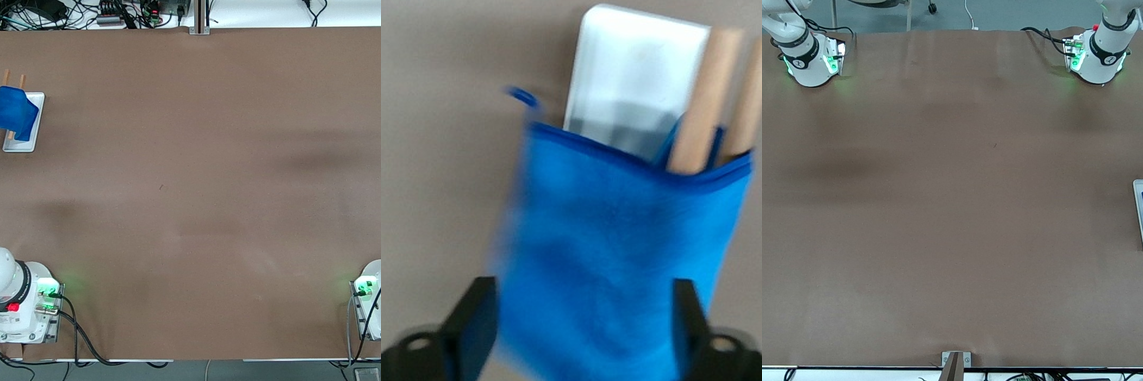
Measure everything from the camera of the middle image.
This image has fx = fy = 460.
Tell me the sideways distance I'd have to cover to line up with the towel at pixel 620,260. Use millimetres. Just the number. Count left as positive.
-14
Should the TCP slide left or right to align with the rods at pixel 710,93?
right
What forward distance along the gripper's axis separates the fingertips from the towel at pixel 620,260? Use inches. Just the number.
2.1
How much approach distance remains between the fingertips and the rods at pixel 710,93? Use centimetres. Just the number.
4.9
